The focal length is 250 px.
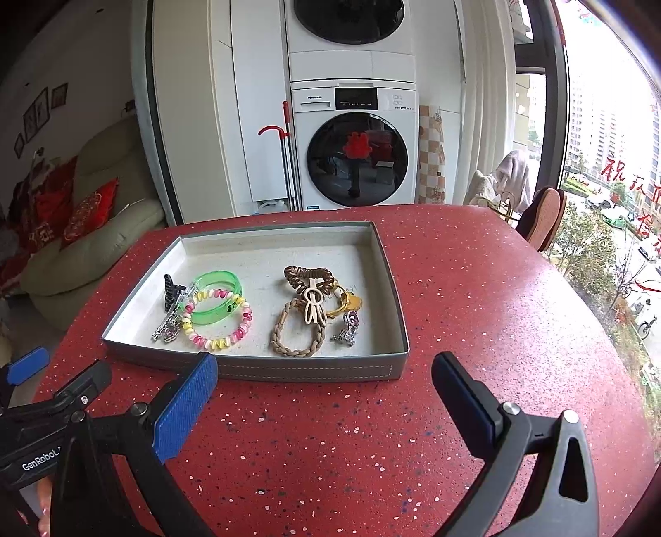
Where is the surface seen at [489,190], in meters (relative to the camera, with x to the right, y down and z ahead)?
(0.555, -0.309, 0.678)

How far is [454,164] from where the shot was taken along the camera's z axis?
124.7cm

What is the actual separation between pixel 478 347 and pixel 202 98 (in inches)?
42.11

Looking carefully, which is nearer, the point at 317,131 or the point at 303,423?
the point at 303,423

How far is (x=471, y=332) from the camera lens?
21.4cm

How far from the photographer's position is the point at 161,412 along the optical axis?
0.199ft

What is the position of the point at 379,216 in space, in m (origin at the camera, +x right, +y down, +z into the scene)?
(0.096, -0.115, 0.423)

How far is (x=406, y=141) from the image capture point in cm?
105.9

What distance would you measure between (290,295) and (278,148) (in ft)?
3.583

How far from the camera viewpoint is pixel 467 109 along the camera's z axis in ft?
2.702

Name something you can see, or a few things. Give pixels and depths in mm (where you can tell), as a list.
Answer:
- pink-yellow coil bracelet (218, 320)
- grey tray (305, 370): 175 mm
- beige clip (313, 310): 228 mm
- brown coil tie (307, 275)
- red table (475, 289): 261 mm
- window (611, 165)

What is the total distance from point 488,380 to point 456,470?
0.275ft

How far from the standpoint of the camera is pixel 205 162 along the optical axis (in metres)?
0.845

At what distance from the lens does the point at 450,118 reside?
3.568ft

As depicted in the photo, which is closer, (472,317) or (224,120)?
(472,317)

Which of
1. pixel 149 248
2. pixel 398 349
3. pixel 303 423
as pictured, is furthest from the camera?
pixel 149 248

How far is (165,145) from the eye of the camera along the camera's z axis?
30.66 inches

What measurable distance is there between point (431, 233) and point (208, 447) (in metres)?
0.391
